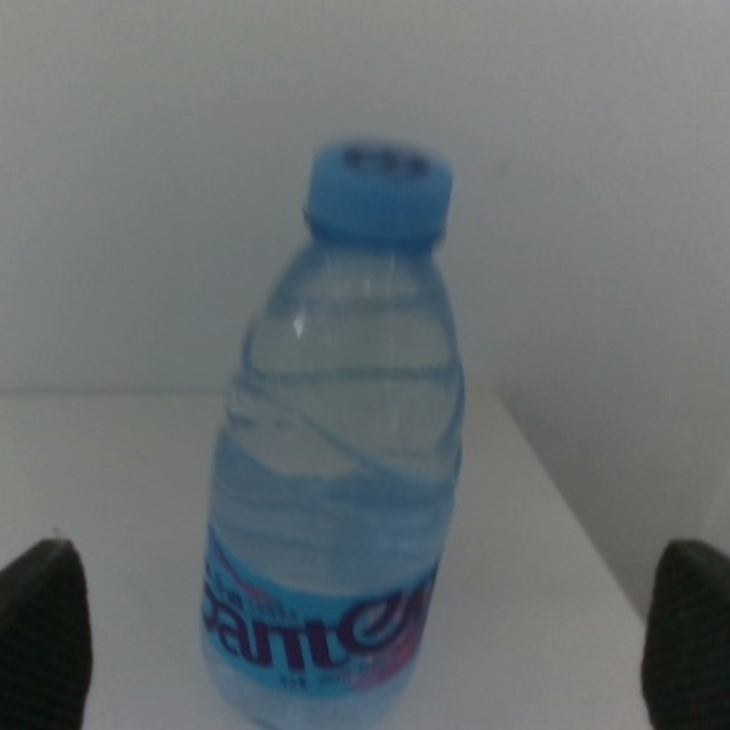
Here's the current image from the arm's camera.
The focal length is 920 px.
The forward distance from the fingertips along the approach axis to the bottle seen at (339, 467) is 0.08m.
